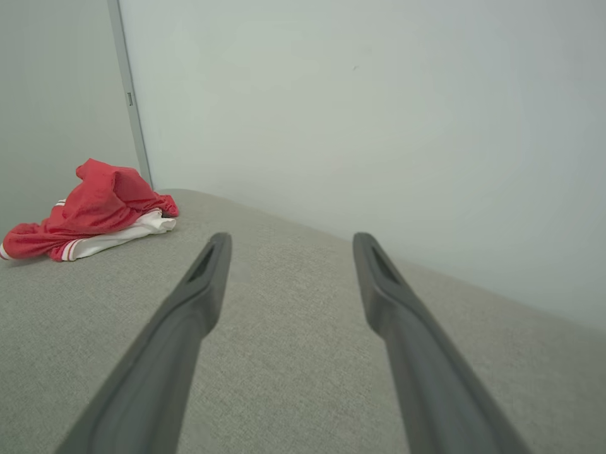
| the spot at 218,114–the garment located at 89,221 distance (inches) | 18.2 |
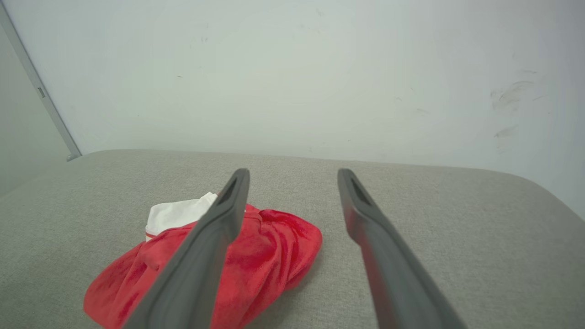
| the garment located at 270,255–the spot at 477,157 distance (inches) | 24.9 |
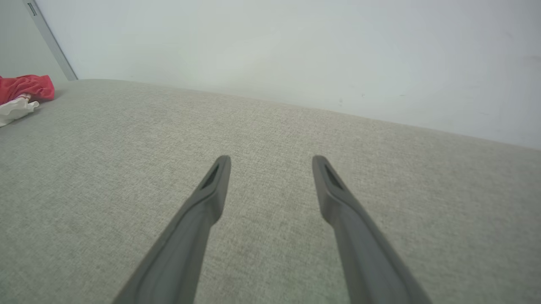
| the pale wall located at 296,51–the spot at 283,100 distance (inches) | 4.4 |
